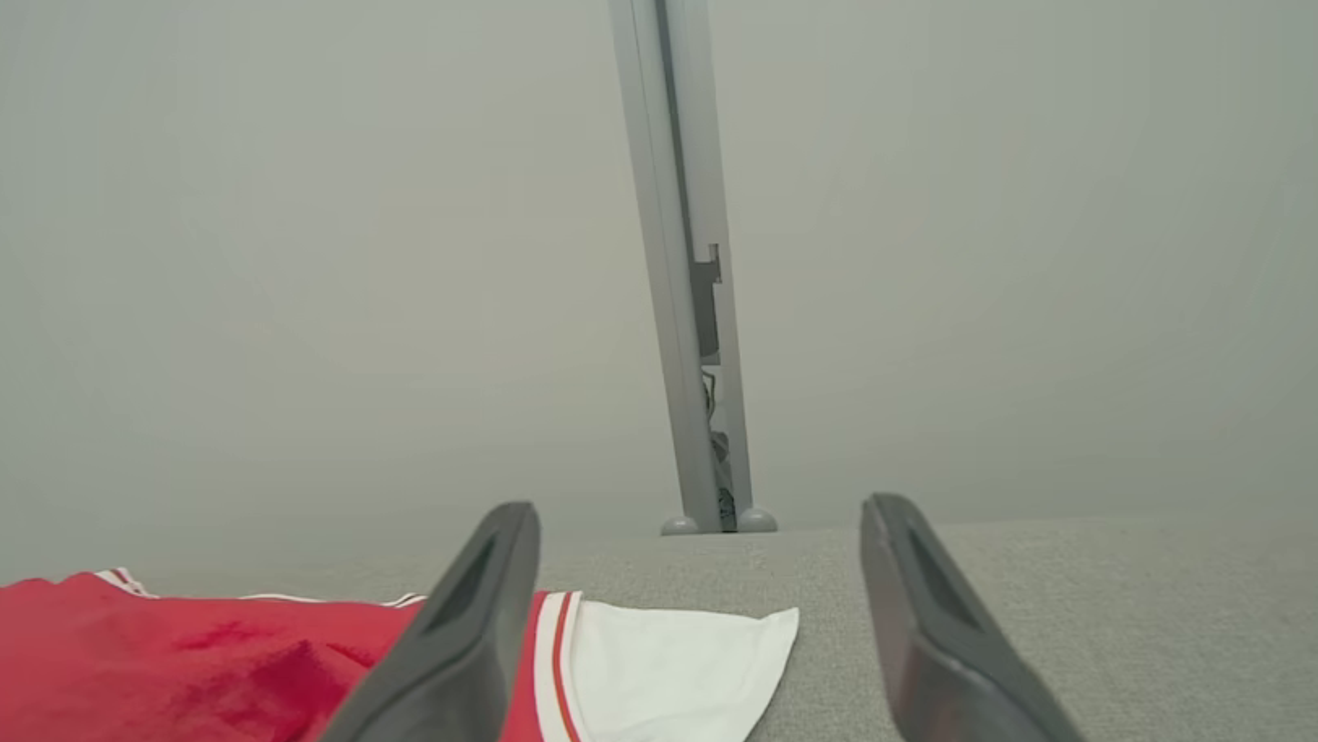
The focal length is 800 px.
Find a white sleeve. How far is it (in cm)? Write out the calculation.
Location: (679, 668)
Endpoints: (571, 700), (764, 709)
Span in pixels = sqrt((764 - 571)**2 + (709 - 700)**2) = 193 px
True span ~ 7.8 cm
Distance = focal length * true span / span in pixels = 800 * 7.8 / 193 = 32.3 cm
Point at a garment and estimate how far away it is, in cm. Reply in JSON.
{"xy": [21, 713], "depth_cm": 27.4}
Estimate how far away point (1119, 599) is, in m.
0.367
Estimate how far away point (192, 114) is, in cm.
68.2
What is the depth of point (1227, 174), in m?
0.606
